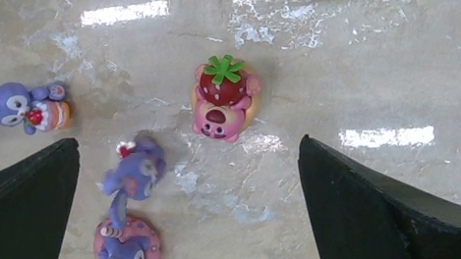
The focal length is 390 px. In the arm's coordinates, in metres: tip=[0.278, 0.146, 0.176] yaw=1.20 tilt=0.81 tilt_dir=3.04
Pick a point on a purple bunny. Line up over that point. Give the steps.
Purple bunny: at (9, 104)
Going straight down, the gripper lands at: (237, 107)
Error right in the picture ≈ -0.175 m
Error up in the picture ≈ -0.002 m
Picture right, in the arm's axes = (cos(yaw), sin(yaw)) = (cos(1.20), sin(1.20)) = (0.362, 0.932)
Picture up, in the arm's axes = (-sin(yaw), cos(yaw)) = (-0.932, 0.362)
Move = error right · picture right + error up · picture up = -0.175 · (0.362, 0.932) + (-0.002) · (-0.932, 0.362) = (-0.061, -0.164) m
New position = tip + move = (0.278, 0.146) + (-0.061, -0.164) = (0.217, -0.018) m
Distance to move = √((-0.061)² + (-0.164)²) = 0.175 m
Already lined up (within 0.02 m)? 0.175 ≥ 0.02, so no
